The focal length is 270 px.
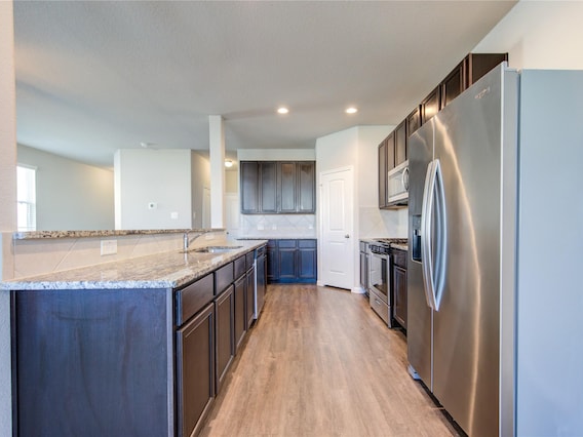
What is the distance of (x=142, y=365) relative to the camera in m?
1.08

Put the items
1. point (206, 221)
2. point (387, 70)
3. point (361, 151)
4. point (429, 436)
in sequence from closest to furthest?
point (429, 436)
point (387, 70)
point (361, 151)
point (206, 221)

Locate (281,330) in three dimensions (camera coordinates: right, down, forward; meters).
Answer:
(-0.10, 1.18, 2.80)

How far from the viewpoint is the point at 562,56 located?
1.49m

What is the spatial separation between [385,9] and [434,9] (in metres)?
0.36

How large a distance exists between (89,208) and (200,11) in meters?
7.41

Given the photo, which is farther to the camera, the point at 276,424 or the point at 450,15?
the point at 450,15

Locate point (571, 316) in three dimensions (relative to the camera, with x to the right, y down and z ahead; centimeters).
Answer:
(113, 40, 105)

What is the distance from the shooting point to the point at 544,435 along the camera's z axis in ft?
3.45

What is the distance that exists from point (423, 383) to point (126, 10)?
11.4 feet

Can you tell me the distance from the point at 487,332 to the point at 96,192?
9.34m

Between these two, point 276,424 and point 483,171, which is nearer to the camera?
point 483,171

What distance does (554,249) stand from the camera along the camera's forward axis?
1049 mm

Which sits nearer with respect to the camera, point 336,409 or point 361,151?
point 336,409

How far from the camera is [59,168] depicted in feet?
21.1

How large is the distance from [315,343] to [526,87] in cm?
236

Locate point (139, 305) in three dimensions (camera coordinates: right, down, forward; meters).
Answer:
(-0.61, 0.35, 1.08)

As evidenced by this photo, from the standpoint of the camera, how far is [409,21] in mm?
2022

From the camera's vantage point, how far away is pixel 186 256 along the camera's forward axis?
6.72 feet

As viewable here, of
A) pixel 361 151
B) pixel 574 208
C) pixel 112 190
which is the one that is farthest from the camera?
pixel 112 190

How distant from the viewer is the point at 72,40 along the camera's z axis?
92.7 inches

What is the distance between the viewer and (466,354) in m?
1.26

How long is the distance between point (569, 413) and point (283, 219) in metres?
4.84
